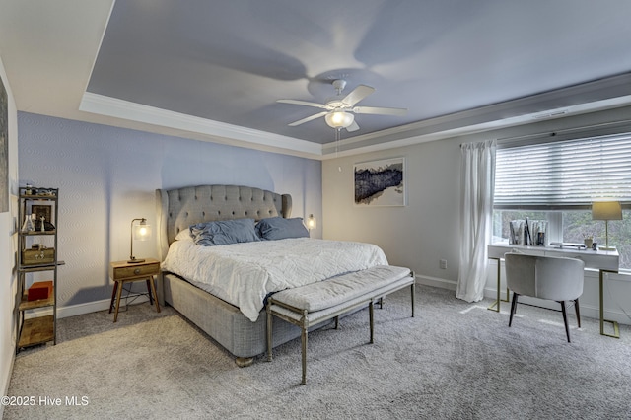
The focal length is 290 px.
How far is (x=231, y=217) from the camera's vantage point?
454cm

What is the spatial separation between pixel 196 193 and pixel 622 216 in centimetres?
508

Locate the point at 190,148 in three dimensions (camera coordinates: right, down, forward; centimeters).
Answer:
(-181, -90, 427)

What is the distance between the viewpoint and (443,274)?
175 inches

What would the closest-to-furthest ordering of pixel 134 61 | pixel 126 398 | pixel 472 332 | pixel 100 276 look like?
pixel 126 398 < pixel 134 61 < pixel 472 332 < pixel 100 276

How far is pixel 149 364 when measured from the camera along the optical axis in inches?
92.0

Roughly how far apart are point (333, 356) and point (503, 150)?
342 centimetres

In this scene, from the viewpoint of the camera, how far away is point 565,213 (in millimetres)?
3504

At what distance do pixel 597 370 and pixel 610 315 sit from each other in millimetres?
1381

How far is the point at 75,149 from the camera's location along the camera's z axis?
3346mm

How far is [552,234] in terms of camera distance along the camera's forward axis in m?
3.59

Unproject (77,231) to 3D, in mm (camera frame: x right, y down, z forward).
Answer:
(-2727, 243, 3365)

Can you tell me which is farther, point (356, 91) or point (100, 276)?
point (100, 276)

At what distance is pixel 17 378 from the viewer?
211cm

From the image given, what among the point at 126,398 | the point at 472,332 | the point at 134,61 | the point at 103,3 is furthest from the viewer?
the point at 472,332

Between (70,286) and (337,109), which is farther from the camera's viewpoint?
(70,286)

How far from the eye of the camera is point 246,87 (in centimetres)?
295

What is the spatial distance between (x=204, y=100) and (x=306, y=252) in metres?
2.04

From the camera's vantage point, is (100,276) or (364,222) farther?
(364,222)

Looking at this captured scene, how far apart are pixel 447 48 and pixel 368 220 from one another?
11.3ft

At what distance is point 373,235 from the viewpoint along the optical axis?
532cm

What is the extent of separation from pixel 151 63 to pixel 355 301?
2.62m

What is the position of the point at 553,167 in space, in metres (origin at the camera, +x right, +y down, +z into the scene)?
(2.88, -0.52, 3.55)
